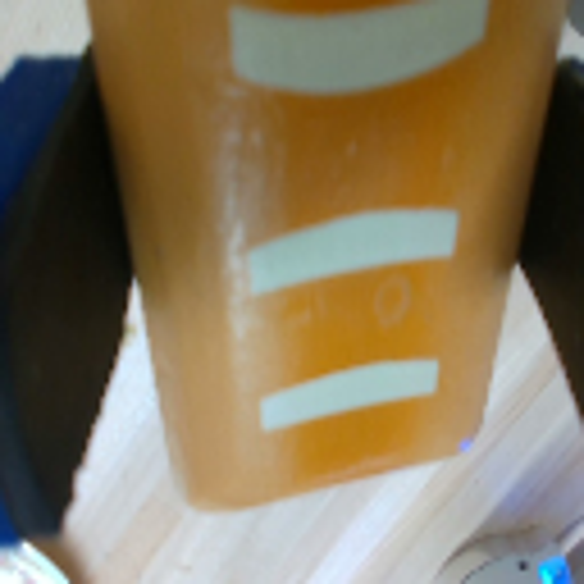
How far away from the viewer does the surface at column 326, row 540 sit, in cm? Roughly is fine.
49 centimetres from the camera.

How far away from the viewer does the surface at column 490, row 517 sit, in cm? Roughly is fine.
52 centimetres from the camera.

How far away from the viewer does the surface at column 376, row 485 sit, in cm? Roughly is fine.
48 centimetres from the camera.

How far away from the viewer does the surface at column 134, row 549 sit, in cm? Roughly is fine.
45 centimetres from the camera.

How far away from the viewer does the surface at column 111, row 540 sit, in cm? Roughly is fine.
44 centimetres from the camera.

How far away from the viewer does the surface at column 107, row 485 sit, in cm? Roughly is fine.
42 centimetres from the camera.

